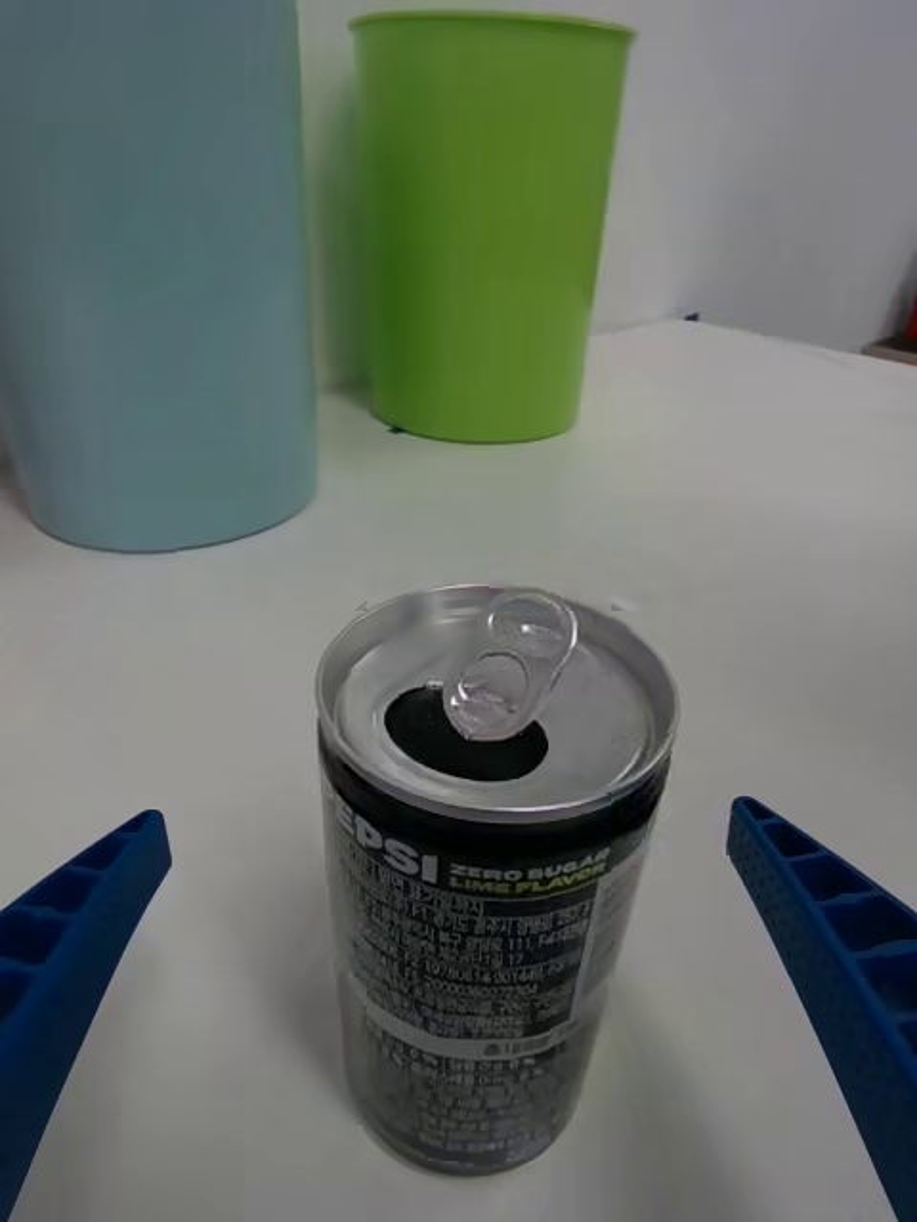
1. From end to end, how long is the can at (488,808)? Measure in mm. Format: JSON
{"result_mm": 110}
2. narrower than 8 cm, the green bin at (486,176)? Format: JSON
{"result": false}
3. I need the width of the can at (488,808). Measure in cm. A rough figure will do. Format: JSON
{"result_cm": 5}
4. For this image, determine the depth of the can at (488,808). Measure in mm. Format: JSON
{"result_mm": 92}
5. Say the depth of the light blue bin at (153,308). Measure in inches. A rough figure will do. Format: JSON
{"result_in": 12}
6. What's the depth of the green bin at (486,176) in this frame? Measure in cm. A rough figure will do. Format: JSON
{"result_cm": 41}
